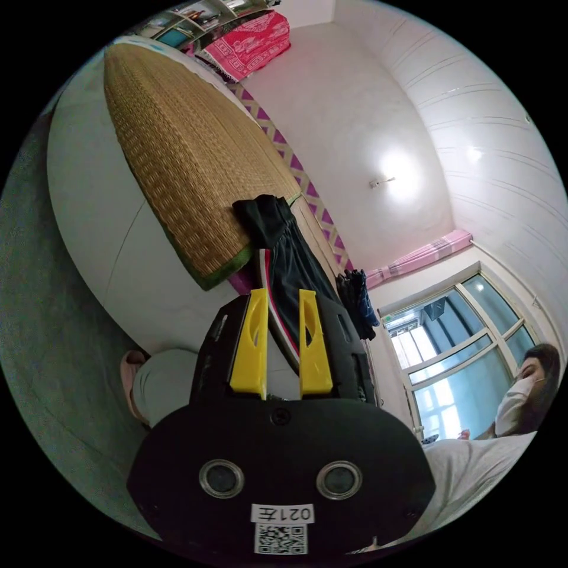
sensor-to-spot at (313, 142) distance (metres) ... 1.61
sensor-to-spot at (332, 194) distance (metres) ... 2.03
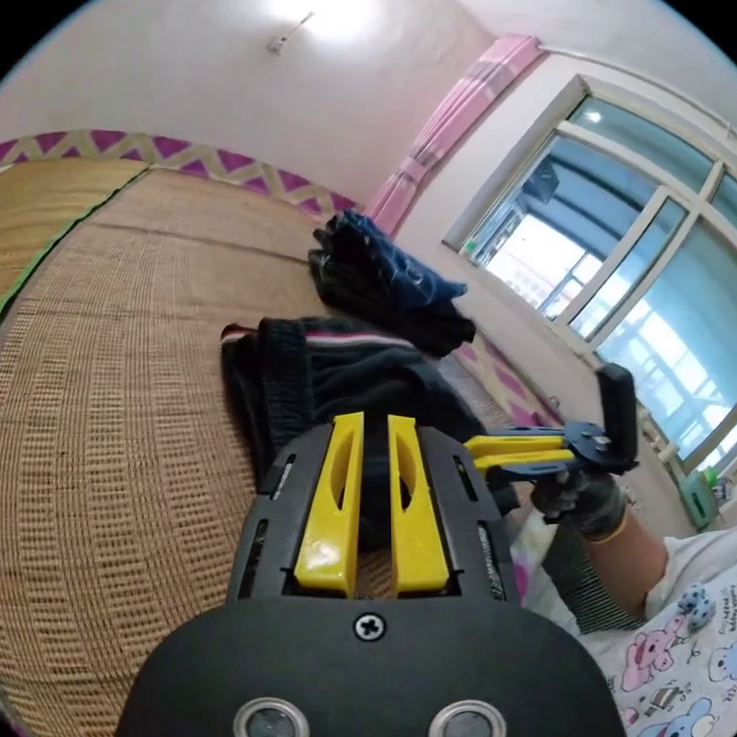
sensor-to-spot at (178, 567) distance (metres) ... 0.13
sensor-to-spot at (545, 539) distance (metres) ... 0.35
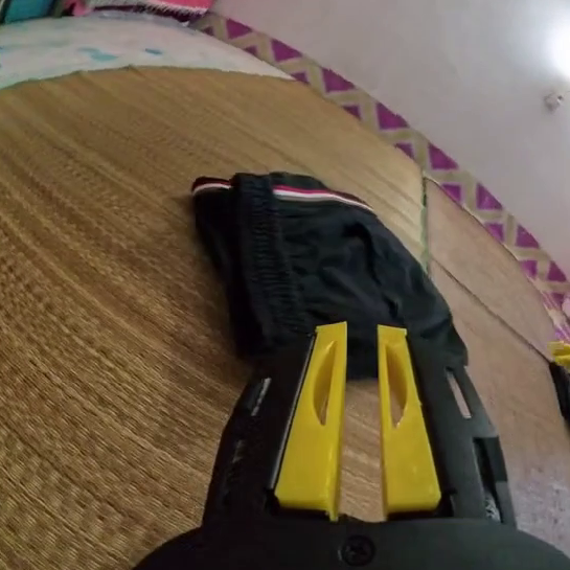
sensor-to-spot at (380, 62) distance (metres) ... 1.50
sensor-to-spot at (466, 191) distance (metres) ... 1.71
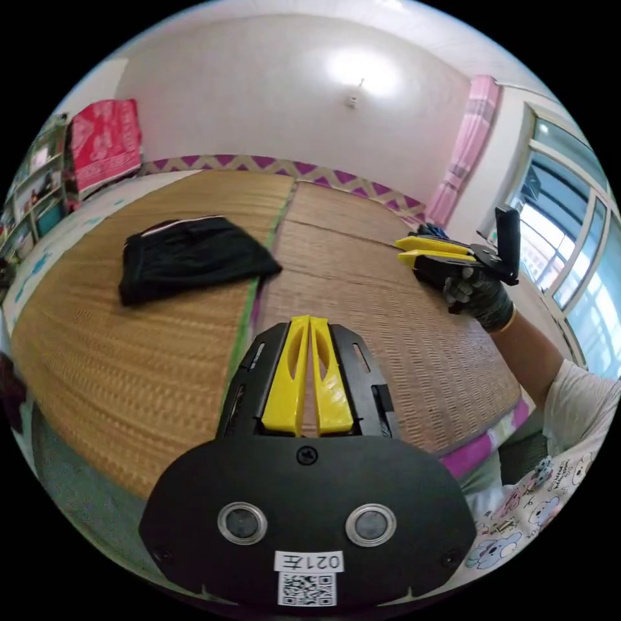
sensor-to-spot at (328, 162) distance (metres) ... 1.49
sensor-to-spot at (432, 323) distance (metres) ... 0.50
